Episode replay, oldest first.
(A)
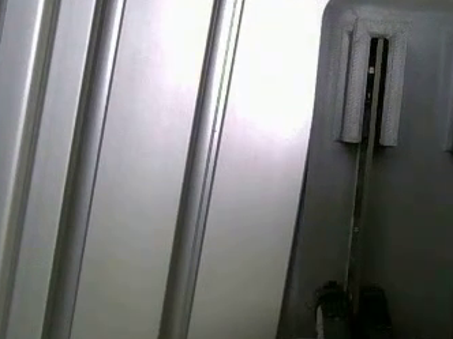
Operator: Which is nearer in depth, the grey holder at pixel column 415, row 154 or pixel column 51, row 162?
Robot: the grey holder at pixel column 415, row 154
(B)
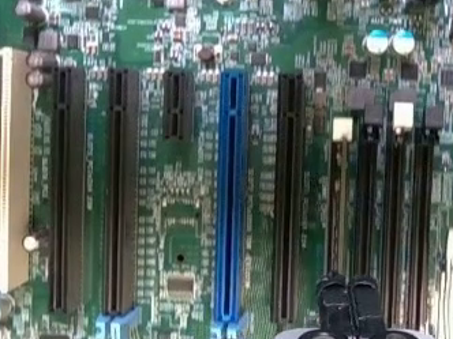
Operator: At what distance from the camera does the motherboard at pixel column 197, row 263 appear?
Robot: 207 mm
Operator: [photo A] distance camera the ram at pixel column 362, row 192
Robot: 161 mm
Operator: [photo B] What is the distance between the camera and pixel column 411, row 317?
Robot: 190 mm
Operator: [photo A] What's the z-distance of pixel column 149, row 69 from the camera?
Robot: 183 mm
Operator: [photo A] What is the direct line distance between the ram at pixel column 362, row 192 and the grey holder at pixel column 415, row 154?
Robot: 21 mm
